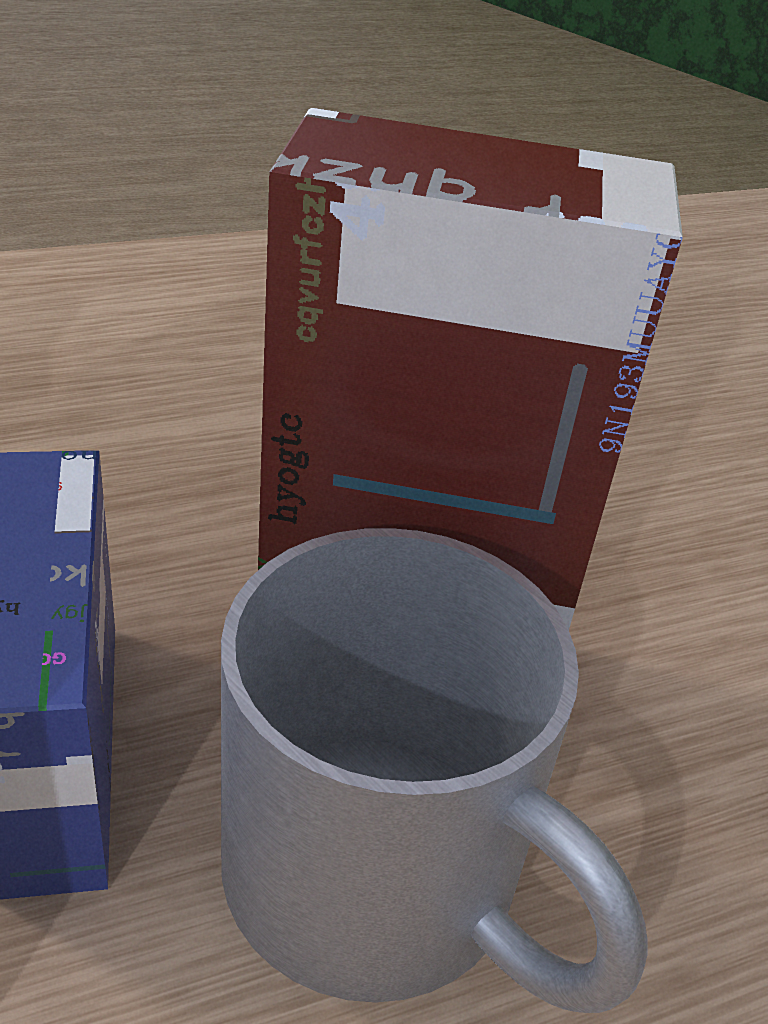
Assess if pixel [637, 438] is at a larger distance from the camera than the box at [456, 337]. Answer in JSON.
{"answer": true}
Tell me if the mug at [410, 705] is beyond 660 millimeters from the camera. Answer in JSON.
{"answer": false}
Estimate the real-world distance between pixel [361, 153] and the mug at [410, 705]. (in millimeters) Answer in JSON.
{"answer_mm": 148}
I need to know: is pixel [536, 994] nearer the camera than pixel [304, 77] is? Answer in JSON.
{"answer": true}
